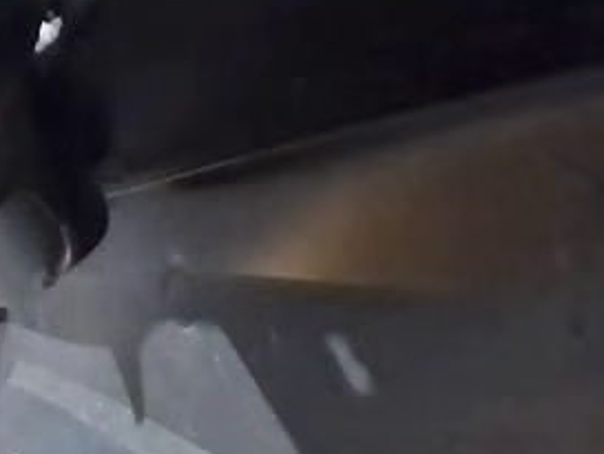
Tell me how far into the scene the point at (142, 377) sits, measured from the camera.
11.0cm
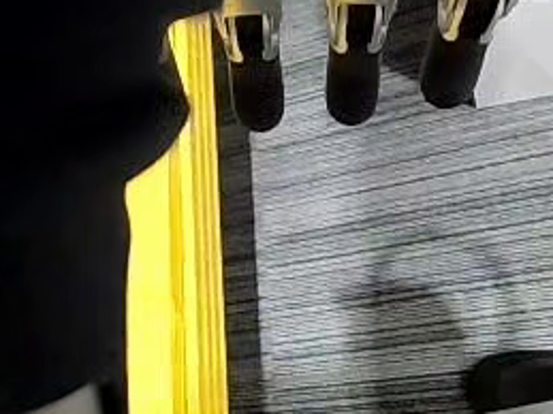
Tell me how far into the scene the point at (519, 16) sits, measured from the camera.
44.5cm
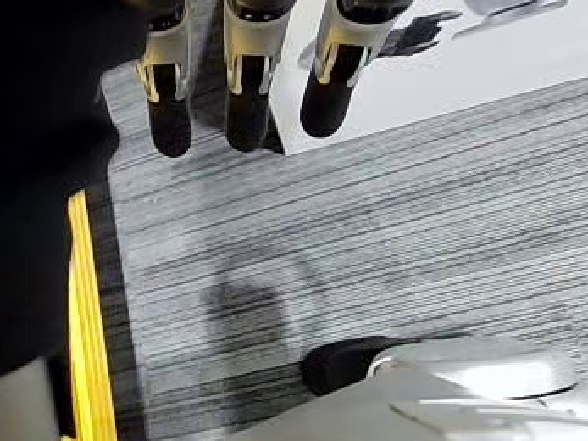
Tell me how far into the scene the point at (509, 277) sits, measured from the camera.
55.5cm
